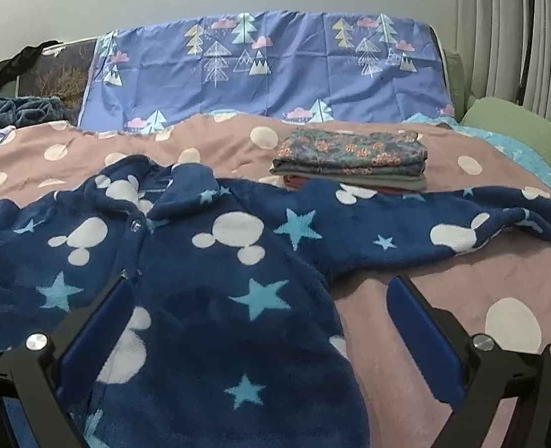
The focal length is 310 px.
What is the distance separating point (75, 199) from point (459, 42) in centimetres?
178.1

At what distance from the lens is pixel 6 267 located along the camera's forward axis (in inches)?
9.90

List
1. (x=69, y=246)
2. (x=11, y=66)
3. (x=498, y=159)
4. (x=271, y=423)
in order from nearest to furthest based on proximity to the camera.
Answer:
(x=271, y=423) → (x=69, y=246) → (x=498, y=159) → (x=11, y=66)

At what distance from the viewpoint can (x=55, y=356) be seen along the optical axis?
61mm

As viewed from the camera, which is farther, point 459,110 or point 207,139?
point 459,110

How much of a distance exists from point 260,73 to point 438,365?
1.158m

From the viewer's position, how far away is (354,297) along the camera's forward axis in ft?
0.886

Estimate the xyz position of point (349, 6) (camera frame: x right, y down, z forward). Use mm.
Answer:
(352, -968, 1114)

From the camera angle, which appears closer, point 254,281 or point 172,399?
point 172,399

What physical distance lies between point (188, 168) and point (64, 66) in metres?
1.150

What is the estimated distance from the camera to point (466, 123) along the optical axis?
3.412 feet

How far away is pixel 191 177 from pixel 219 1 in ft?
3.631

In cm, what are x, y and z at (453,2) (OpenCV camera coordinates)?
(97.5, -112.3, 110.7)

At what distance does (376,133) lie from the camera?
51.5 cm

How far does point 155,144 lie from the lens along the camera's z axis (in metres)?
0.820

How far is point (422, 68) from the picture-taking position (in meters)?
1.055

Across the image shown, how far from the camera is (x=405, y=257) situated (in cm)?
29.3
